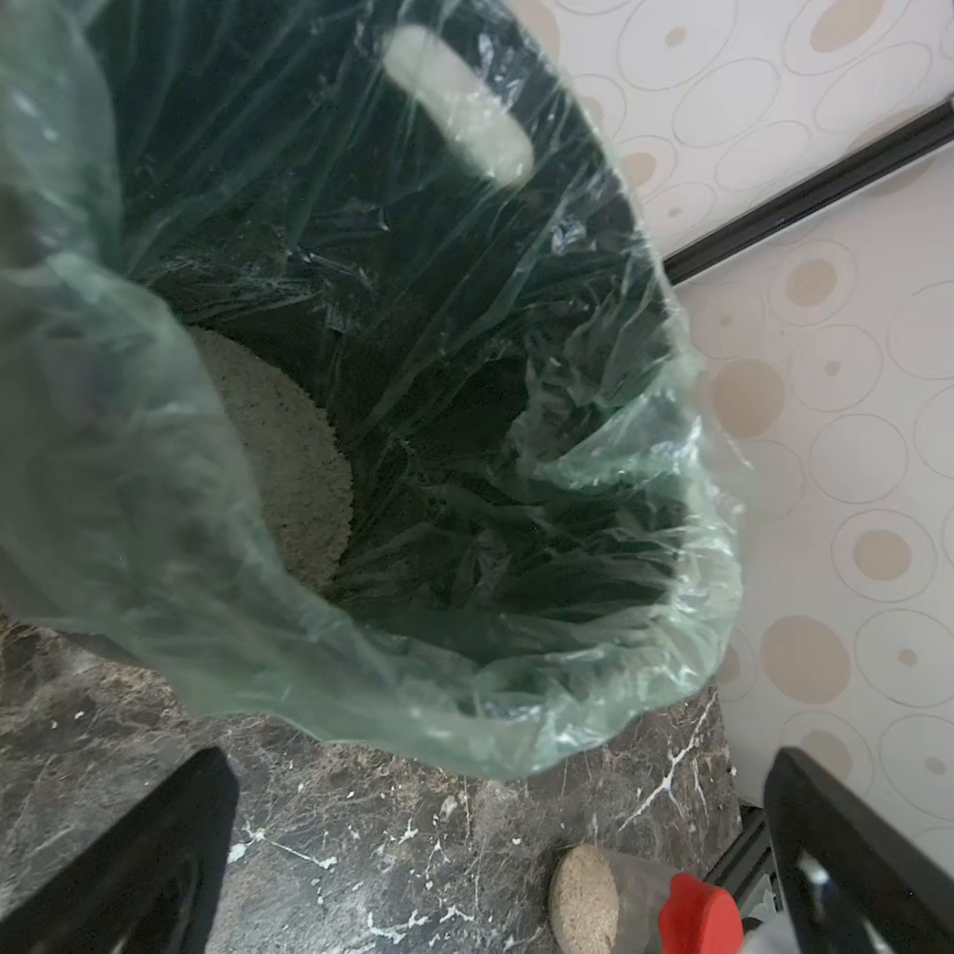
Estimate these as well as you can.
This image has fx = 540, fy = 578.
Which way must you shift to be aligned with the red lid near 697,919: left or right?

right

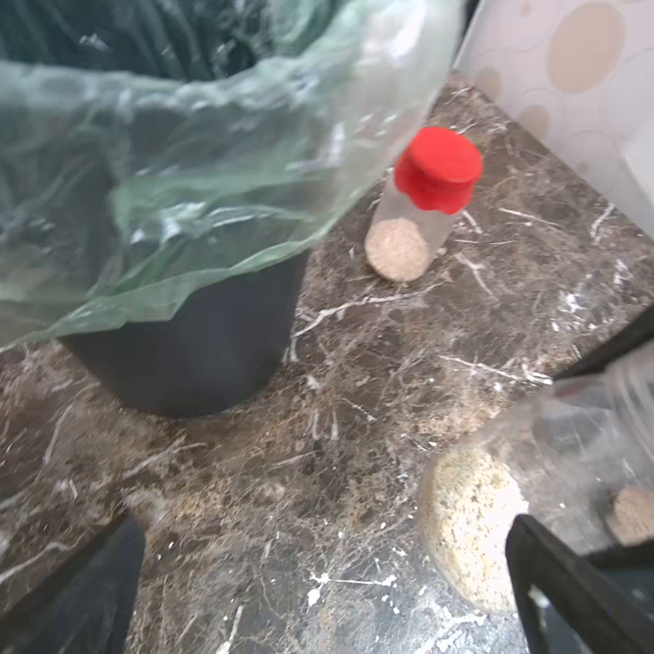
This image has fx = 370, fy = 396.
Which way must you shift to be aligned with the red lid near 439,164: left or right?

right

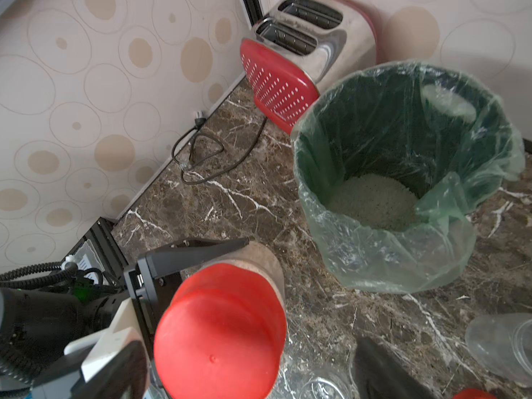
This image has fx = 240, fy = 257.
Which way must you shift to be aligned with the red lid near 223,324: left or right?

left

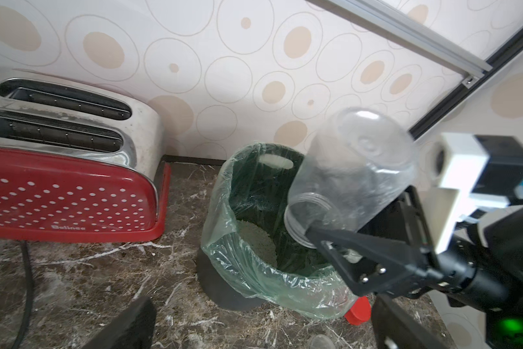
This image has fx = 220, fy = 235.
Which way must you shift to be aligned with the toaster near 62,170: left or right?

left

